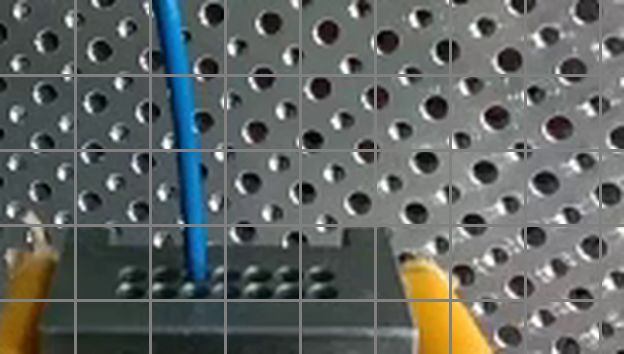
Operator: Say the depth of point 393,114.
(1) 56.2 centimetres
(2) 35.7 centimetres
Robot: 2
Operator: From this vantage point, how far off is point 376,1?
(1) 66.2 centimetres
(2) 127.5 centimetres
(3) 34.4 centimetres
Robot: 3
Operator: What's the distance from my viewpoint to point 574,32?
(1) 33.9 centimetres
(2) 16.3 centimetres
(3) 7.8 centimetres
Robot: 1
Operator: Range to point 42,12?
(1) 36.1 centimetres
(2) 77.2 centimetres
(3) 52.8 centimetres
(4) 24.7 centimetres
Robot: 1
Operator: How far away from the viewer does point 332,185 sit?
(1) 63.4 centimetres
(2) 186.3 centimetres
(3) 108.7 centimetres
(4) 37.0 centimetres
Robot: 4
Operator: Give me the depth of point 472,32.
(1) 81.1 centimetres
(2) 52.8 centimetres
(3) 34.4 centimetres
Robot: 3
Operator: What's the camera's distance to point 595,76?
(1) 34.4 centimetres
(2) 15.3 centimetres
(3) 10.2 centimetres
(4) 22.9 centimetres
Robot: 1
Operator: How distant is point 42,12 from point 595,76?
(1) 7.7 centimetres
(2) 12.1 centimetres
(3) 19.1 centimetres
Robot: 3
